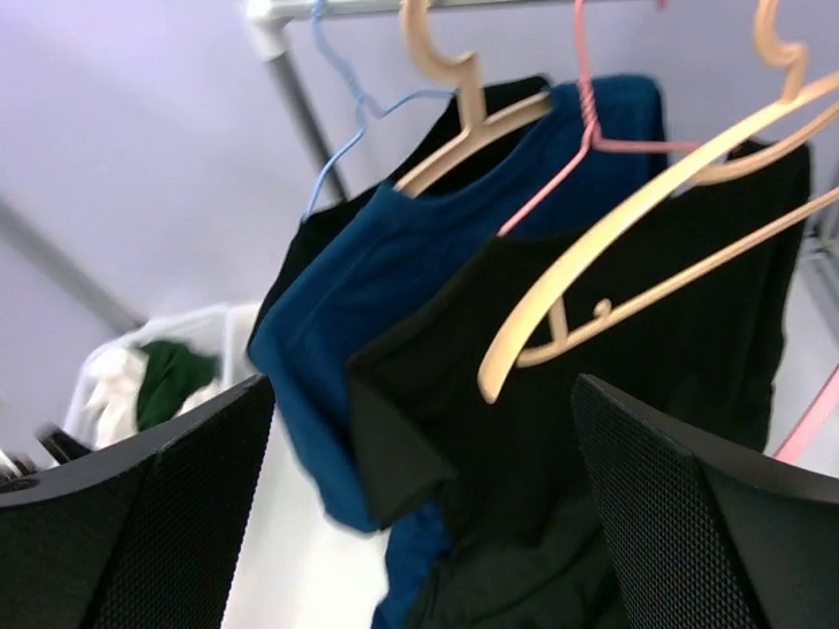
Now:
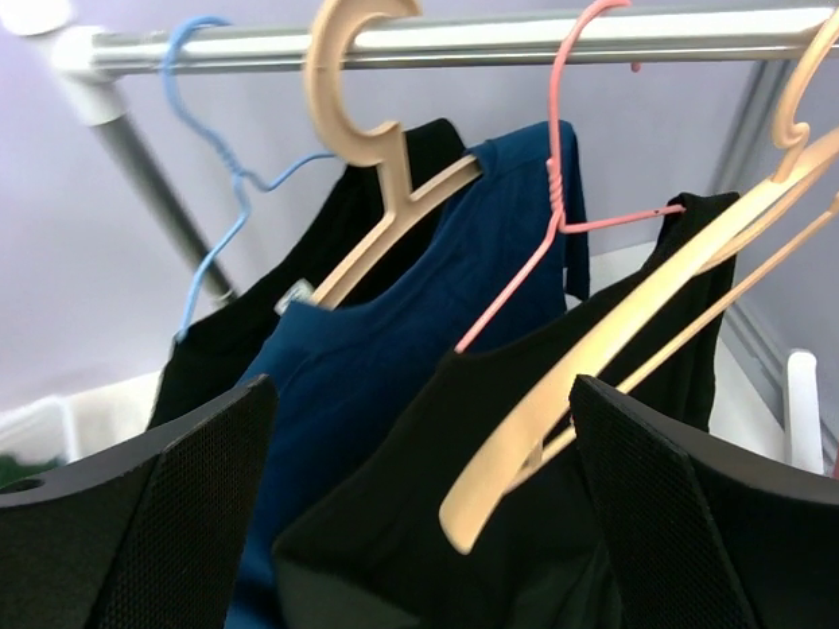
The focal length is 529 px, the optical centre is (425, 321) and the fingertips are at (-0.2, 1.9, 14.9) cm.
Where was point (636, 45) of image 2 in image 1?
out of view
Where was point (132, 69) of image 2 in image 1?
[295, 16]
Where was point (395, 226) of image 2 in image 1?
[470, 141]
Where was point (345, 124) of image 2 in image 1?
[429, 53]
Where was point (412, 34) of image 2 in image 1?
out of view
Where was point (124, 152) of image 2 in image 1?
[284, 83]
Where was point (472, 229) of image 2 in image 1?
[542, 154]
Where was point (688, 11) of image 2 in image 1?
out of view
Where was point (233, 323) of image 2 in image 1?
[344, 214]
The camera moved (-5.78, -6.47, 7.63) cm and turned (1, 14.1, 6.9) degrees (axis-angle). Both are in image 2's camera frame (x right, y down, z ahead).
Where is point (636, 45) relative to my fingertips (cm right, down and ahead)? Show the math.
Match in image 1: out of view, so can't triangulate
Estimated depth ≈ 19.4 cm
Right of the camera = (x - centre x) × depth / focal length = (636 - 425) × 19.4 / 529 = 7.7 cm
Down from the camera = (y - centre y) × depth / focal length = (45 - 321) × 19.4 / 529 = -10.1 cm
From the fingertips = (right, down, depth) - fingertips = (7.7, -10.1, 19.4) - (-0.2, 1.9, 14.9) = (7.9, -12.0, 4.5) cm
Between the fingers? no
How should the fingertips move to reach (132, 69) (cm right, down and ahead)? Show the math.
Match in image 1: (295, 16)
Lens distortion: small
Corrected for the turn = (295, 16) rotated by (-1, -14.1, -6.9) degrees = (107, 24)
Disparity in y = 24 - 69 = -45 px
Pixels from centre = 24 - 321 = -297 px
Depth = (focal length × move down - pixels from centre × move ahead) / disparity = (529 × (-6.47) - (-297) × 7.63) / (-45) = (-3422.63 - (-2266.11)) / (-45) = -1156.52 / (-45) = 25.7 cm
Right of the camera ≈ -14.5 cm
Down from the camera ≈ -12.4 cm
From the fingertips = (right, down, depth) - fingertips = (-14.5, -12.4, 25.7) - (-0.2, 1.9, 14.9) = (-14.3, -14.3, 10.8) cm
Between the fingers? no
